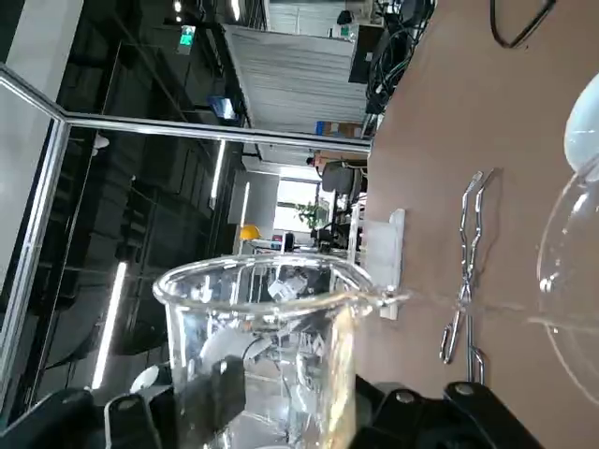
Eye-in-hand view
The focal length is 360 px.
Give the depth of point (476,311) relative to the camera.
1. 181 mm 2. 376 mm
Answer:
2.
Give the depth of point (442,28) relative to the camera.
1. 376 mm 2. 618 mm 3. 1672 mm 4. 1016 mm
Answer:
2.
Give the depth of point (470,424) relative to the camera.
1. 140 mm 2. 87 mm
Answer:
2.
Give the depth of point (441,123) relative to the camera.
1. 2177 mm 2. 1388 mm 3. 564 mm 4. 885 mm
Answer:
3.
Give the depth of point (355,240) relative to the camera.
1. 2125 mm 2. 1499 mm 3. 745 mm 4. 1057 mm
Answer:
3.
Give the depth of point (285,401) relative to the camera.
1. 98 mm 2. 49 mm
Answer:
1.
